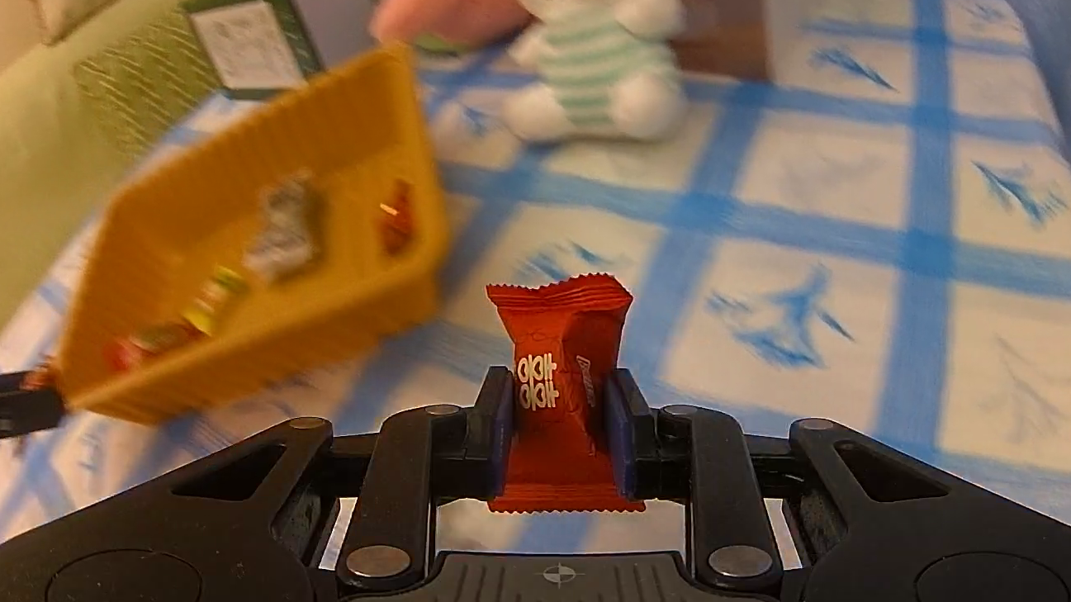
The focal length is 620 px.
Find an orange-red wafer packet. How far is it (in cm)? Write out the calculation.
Position in the image: (561, 383)
Edges: (563, 281), (566, 512)
Apparent size = √((566 − 563)² + (512 − 281)²) = 231 px
Real size ≈ 5.4 cm
Depth = focal length × real size ÷ apparent size = 620 × 5.4 ÷ 231 = 14.5 cm
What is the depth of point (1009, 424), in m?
0.192
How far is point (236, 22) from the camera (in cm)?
50.6
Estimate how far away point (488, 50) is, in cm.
51.8
